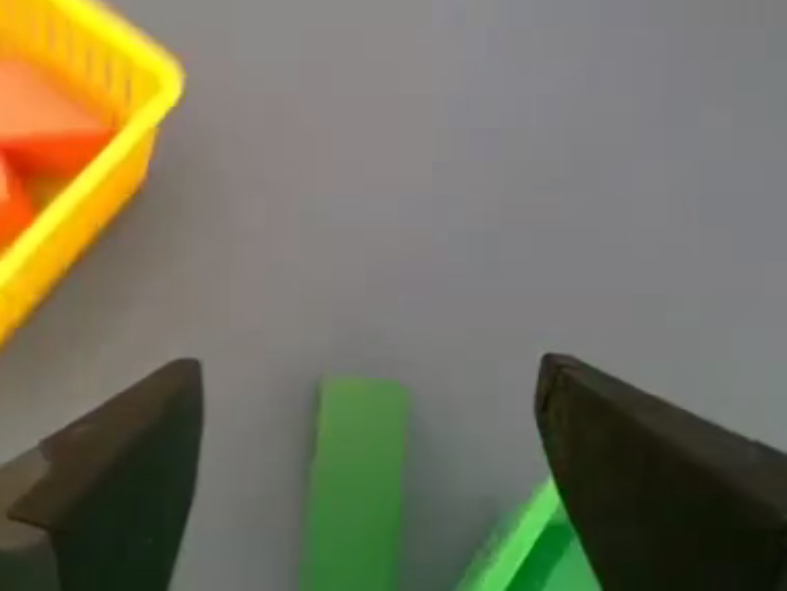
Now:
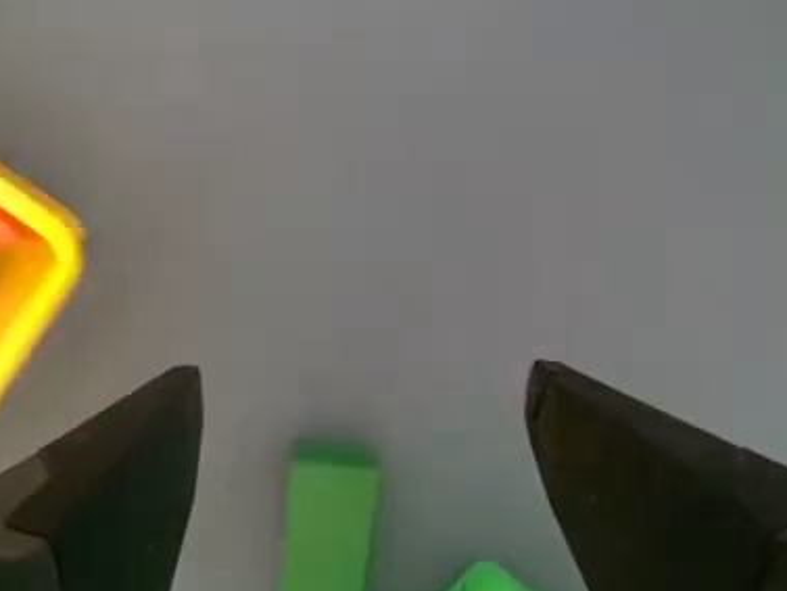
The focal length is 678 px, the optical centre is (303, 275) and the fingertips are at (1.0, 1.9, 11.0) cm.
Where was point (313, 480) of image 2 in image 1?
[342, 405]
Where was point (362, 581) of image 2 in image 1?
[396, 506]
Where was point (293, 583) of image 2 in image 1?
[323, 508]
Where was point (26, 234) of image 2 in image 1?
[118, 126]
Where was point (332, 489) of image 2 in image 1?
[361, 415]
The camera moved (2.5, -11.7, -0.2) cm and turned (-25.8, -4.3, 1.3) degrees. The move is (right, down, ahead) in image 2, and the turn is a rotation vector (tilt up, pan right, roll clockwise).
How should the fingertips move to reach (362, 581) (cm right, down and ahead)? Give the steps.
Same point in image 1: (396, 506)
Lens distortion: small
Corrected for the turn = (396, 506) rotated by (25.8, 4.3, -1.3) degrees = (445, 190)
Parallax in y = 190 − 581 = -391 px
Pixels from centre = 190 − 275 = -85 px
Depth = (focal length × move down − pixels from centre × move ahead) / parallax = (678 × (-11.7) − (-85) × (-0.2)) / (-391) = (-7932.6 − 17) / (-391) = -7949.6 / (-391) = 20.3 cm
Right of the camera = (x − centre x) × depth / focal length = (362 − 303) × 20.3 / 678 = 1.8 cm
Down from the camera = (y − centre y) × depth / focal length = (581 − 275) × 20.3 / 678 = 9.2 cm
From the fingertips = (right, down, depth) − fingertips = (1.8, 9.2, 20.3) − (1.0, 1.9, 11.0) = (0.8, 7.3, 9.3) cm
Would closing now pinch that exact spot? no
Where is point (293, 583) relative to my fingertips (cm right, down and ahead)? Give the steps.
Same point in image 1: (323, 508)
Lens distortion: small
Corrected for the turn = (323, 508) rotated by (25.8, 4.3, -1.3) degrees = (374, 193)
Parallax in y = 193 − 583 = -390 px
Pixels from centre = 193 − 275 = -82 px
Depth = (focal length × move down − pixels from centre × move ahead) / parallax = (678 × (-11.7) − (-82) × (-0.2)) / (-390) = (-7932.6 − 16.4) / (-390) = -7949 / (-390) = 20.4 cm
Right of the camera = (x − centre x) × depth / focal length = (293 − 303) × 20.4 / 678 = -0.3 cm
Down from the camera = (y − centre y) × depth / focal length = (583 − 275) × 20.4 / 678 = 9.3 cm
From the fingertips = (right, down, depth) − fingertips = (-0.3, 9.3, 20.4) − (1.0, 1.9, 11.0) = (-1.3, 7.4, 9.4) cm
Would closing now pinch that exact spot? no
